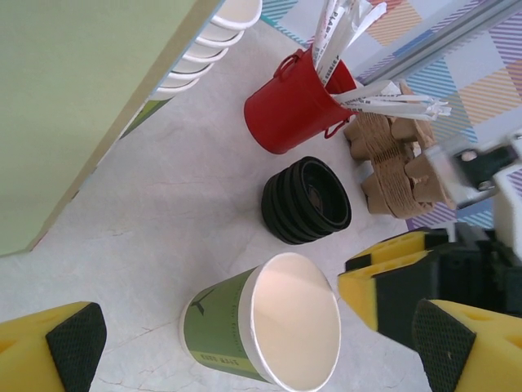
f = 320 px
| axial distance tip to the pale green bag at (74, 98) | 0.008 m |
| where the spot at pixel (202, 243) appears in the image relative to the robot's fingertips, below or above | above |
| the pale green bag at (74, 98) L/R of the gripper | left |
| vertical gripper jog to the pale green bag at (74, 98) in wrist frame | 0.061 m up |
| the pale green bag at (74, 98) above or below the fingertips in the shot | above |
